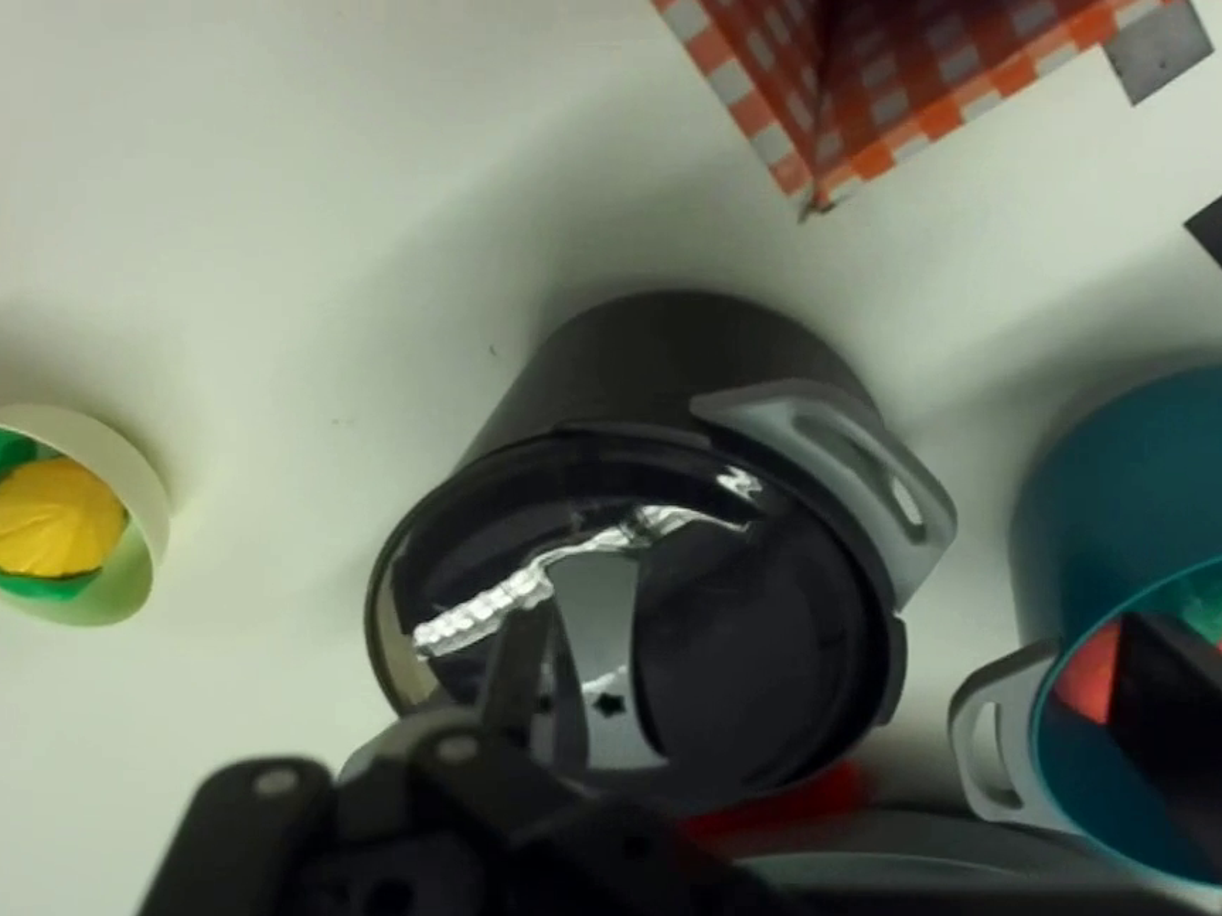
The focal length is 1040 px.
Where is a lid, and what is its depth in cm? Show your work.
Location: (712, 646)
Endpoints: (406, 521), (866, 702)
Size in the image = √((866 - 406)² + (702 - 521)²) = 494 px
Real size ≈ 11.0 cm
Depth = focal length × real size / size in the image = 1040 × 11.0 / 494 = 23.2 cm
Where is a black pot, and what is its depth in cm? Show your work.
Location: (687, 493)
Endpoints: (460, 462), (903, 636)
Size in the image = √((903 - 460)² + (636 - 462)²) = 476 px
Real size ≈ 9.9 cm
Depth = focal length × real size / size in the image = 1040 × 9.9 / 476 = 21.6 cm
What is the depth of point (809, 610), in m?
0.221
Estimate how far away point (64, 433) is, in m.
0.307
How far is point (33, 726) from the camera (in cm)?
45.1
